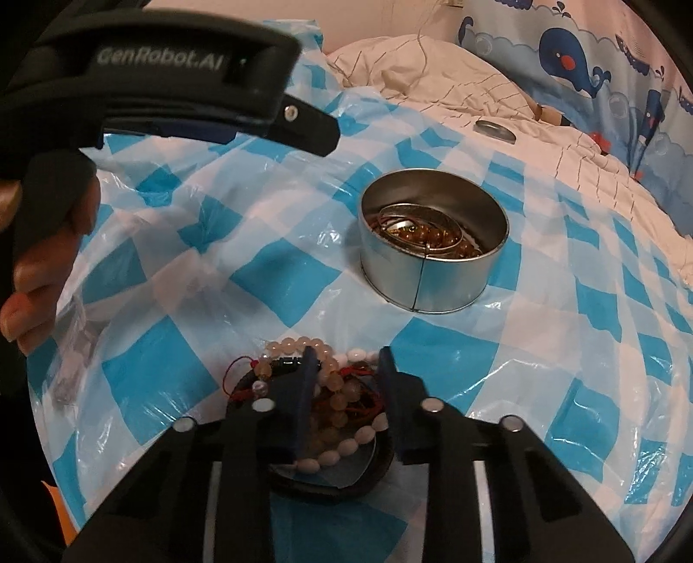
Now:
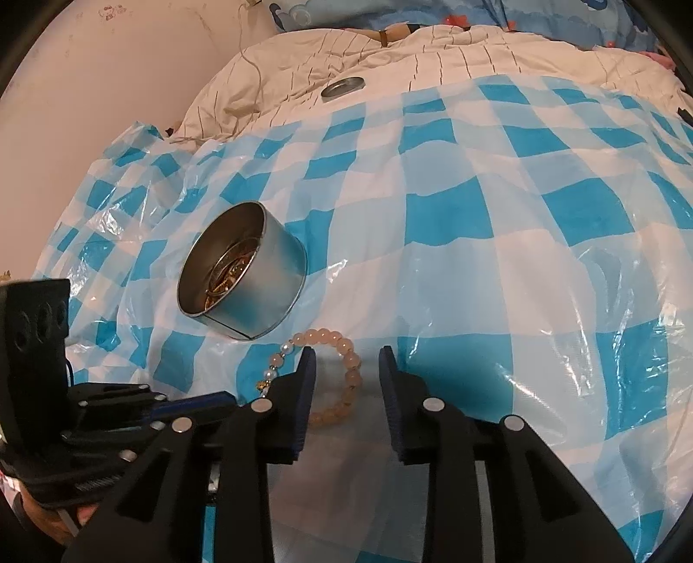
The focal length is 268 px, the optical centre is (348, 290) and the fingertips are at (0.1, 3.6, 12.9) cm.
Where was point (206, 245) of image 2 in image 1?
[395, 184]
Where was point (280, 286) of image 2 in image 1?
[476, 284]
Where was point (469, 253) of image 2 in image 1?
[611, 345]
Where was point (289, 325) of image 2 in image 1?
[471, 320]
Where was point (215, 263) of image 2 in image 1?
[390, 203]
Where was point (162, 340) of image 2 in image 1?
[260, 238]
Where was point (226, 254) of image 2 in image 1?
[402, 205]
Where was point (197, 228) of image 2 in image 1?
[366, 157]
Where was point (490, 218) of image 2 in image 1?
[621, 329]
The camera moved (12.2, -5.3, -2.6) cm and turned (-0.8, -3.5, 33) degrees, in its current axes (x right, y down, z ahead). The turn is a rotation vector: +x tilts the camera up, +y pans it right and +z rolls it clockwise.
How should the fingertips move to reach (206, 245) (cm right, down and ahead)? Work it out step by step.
In image 1: (395, 184)
Lens distortion: too large to triangulate
Depth ~ 21.3 cm
Right of the camera ~ -12.7 cm
Down from the camera ~ -4.0 cm
Offset = (right, down, depth) - fingertips = (-12.7, -4.0, 21.3) - (0.1, 3.6, 12.9) = (-12.8, -7.6, 8.4) cm
Between the fingers? no
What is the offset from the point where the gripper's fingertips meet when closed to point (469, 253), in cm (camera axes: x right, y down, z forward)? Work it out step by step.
In image 1: (611, 345)
Lens distortion: too large to triangulate
Depth ~ 13.2 cm
Right of the camera ~ 6.5 cm
Down from the camera ~ -2.0 cm
Offset = (right, down, depth) - fingertips = (6.5, -2.0, 13.2) - (0.1, 3.6, 12.9) = (6.4, -5.6, 0.3) cm
Between the fingers? no
